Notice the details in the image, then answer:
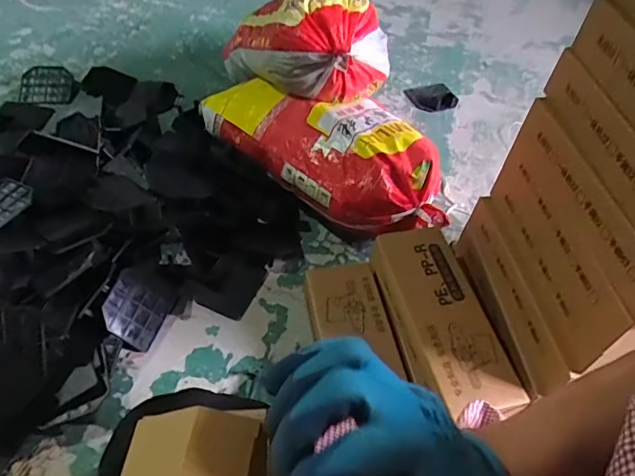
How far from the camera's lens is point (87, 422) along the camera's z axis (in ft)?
2.632

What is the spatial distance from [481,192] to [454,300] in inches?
19.73

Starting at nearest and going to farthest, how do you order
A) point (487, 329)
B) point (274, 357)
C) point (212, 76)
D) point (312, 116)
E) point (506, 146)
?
1. point (487, 329)
2. point (274, 357)
3. point (312, 116)
4. point (506, 146)
5. point (212, 76)

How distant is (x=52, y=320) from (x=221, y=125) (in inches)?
23.02

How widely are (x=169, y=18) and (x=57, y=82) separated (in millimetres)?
528

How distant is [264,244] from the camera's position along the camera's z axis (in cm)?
104.1

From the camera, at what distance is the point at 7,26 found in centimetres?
159.6

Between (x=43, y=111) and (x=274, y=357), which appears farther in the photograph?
(x=43, y=111)

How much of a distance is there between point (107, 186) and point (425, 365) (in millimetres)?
712

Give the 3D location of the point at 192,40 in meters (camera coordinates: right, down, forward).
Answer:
(-0.408, -0.648, 1.613)

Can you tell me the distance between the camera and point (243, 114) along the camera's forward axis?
45.01 inches

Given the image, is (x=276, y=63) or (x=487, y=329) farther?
(x=276, y=63)

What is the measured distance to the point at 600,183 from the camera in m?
0.600

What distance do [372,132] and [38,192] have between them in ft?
2.140

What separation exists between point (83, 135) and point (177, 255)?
1.093 ft

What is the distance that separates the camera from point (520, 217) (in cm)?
78.8

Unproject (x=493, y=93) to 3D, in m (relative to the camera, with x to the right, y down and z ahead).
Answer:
(0.519, -0.426, 1.447)

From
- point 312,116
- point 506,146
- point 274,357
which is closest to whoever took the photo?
point 274,357

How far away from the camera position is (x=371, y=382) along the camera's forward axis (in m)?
0.245

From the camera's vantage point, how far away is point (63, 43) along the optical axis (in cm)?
156.1

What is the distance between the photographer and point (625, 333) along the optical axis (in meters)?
0.581

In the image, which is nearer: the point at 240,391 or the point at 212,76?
the point at 240,391

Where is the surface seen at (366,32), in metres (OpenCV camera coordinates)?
(0.106, -0.444, 1.060)
